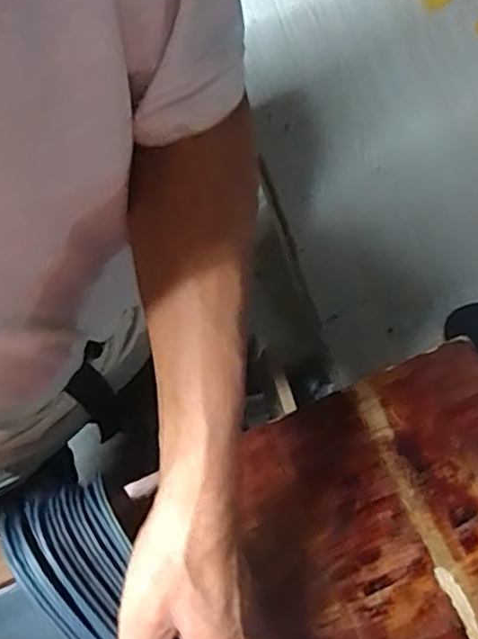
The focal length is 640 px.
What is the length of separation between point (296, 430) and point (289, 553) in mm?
100

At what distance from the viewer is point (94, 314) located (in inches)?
18.18

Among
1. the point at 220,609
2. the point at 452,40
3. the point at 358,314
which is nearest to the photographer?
the point at 220,609

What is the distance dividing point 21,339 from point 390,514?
0.339 metres

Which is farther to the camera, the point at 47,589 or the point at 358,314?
the point at 358,314

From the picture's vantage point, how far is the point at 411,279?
759 mm

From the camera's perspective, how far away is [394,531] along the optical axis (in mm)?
539

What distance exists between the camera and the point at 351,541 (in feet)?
1.764

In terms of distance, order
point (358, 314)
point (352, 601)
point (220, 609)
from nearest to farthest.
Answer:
point (220, 609), point (352, 601), point (358, 314)

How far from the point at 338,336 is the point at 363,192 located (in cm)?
18.5

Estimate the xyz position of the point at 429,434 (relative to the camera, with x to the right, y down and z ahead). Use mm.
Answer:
(167, 100, 566)

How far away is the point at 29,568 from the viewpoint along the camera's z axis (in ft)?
1.247

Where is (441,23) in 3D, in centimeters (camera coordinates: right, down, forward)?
(27.0, -39.3, 84.5)

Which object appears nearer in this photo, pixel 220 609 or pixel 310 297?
pixel 220 609

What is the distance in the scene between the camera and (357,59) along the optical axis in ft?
2.685

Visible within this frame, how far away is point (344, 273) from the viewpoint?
0.751 meters

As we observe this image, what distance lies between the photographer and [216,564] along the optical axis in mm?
361

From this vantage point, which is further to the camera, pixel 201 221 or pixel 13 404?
pixel 13 404

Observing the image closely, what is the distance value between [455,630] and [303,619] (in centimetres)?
12.3

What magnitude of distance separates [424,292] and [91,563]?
513 mm

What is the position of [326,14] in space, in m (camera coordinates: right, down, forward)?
(0.117, -0.405, 0.844)

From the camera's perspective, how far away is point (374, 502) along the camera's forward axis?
54.6 centimetres

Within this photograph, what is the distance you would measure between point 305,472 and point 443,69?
0.567m
